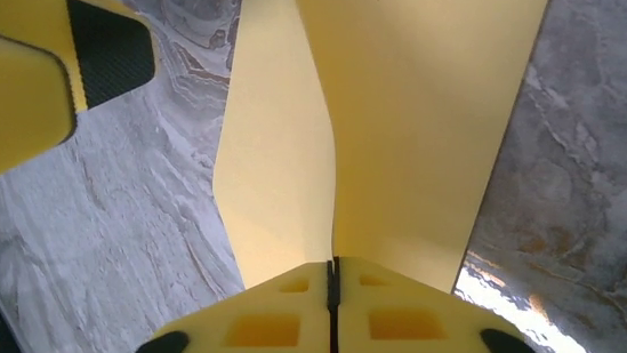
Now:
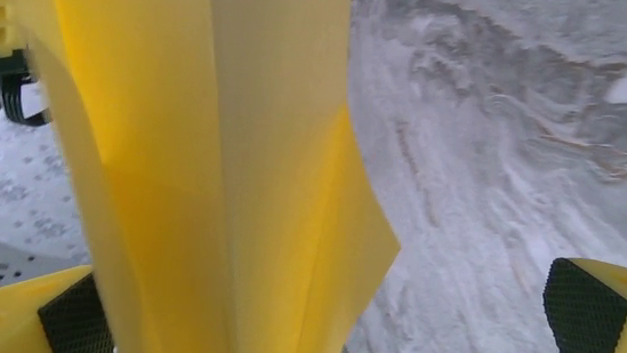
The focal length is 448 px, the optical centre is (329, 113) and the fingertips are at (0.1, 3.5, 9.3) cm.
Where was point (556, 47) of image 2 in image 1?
out of view
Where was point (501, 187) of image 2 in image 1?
[161, 148]
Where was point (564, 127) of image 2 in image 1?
[214, 55]
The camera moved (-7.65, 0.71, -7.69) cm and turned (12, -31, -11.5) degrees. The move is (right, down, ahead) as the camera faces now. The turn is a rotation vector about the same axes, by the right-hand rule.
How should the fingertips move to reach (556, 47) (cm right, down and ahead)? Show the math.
Same point in image 1: out of view, so can't triangulate
Estimated depth ~ 25.3 cm
Right of the camera ~ 13.0 cm
Down from the camera ~ -3.8 cm
Offset = (right, down, depth) - fingertips = (13.0, -3.8, 25.3) - (0.1, 3.5, 9.3) = (12.9, -7.3, 16.0) cm
Between the fingers? no
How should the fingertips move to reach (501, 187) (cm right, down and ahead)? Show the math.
Same point in image 1: (161, 148)
Lens distortion: small
With the camera's turn undone = (161, 148) rotated by (-12, 31, 11.5) degrees = (396, 233)
Parallax in x = 396 - 501 = -105 px
Pixels from centre = 396 - 329 = 67 px
Depth = (focal length * move right - pixels from centre * move ahead) / parallax = (448 * (-7.65) - 67 * (-7.69)) / (-105) = (-3427.2 - (-515.23)) / (-105) = -2911.97 / (-105) = 27.7 cm
Right of the camera = (x - centre x) * depth / focal length = (501 - 329) * 27.7 / 448 = 10.6 cm
Down from the camera = (y - centre y) * depth / focal length = (187 - 113) * 27.7 / 448 = 4.6 cm
Offset = (right, down, depth) - fingertips = (10.6, 4.6, 27.7) - (0.1, 3.5, 9.3) = (10.5, 1.1, 18.4) cm
Between the fingers? no
